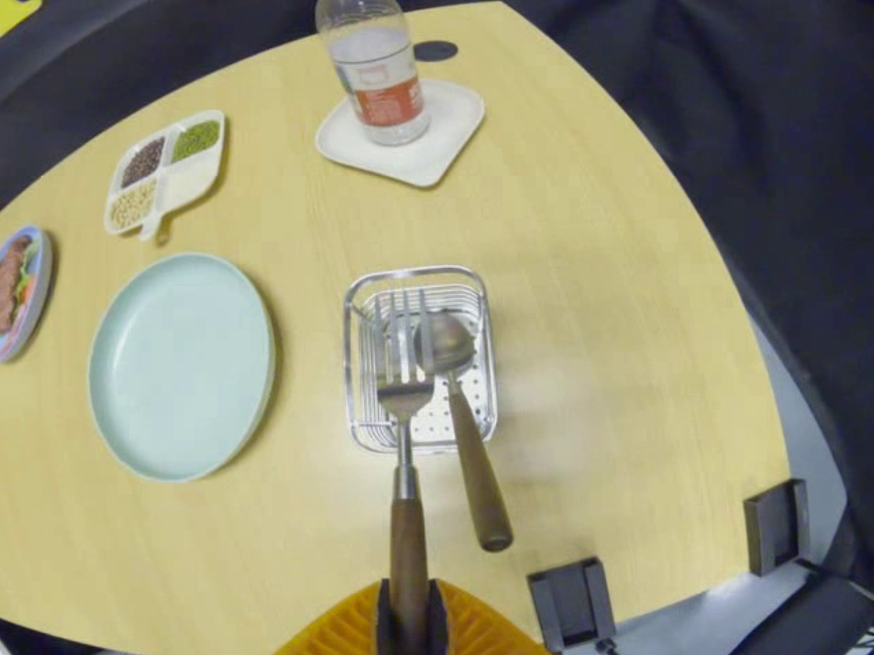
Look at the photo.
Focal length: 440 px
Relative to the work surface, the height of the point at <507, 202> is zero inches.
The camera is twelve inches above the work surface.
